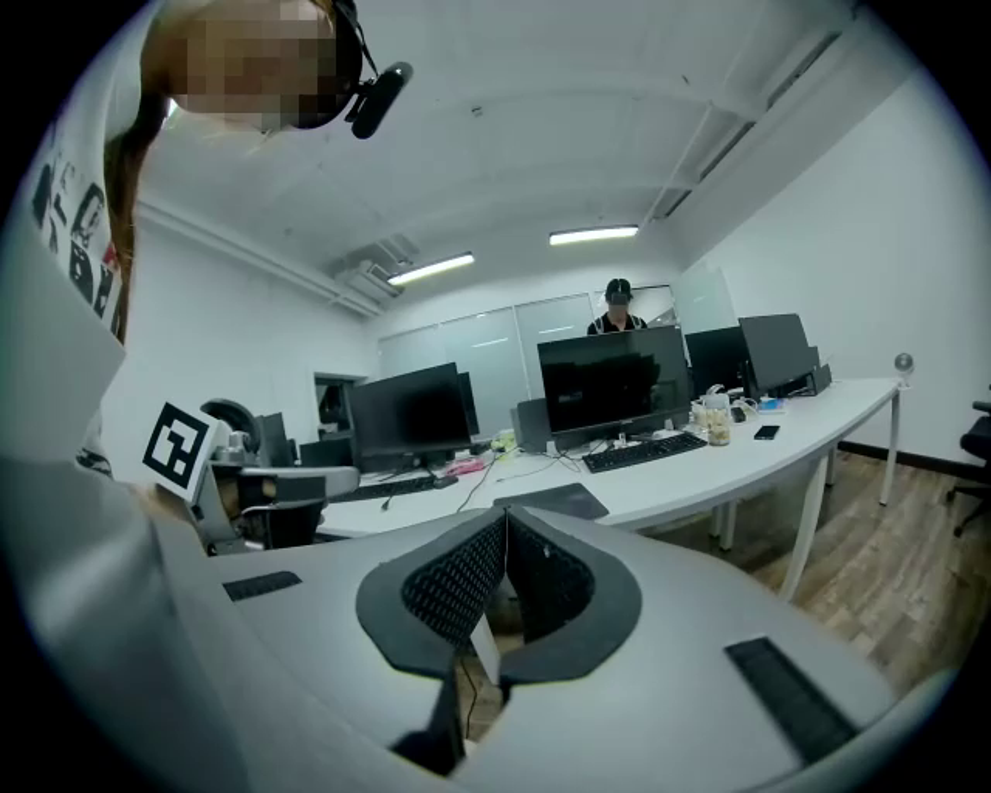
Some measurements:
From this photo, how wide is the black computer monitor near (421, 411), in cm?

34.8 centimeters.

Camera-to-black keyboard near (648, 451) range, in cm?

71.1 centimeters.

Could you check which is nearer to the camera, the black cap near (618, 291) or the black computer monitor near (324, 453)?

The black computer monitor.

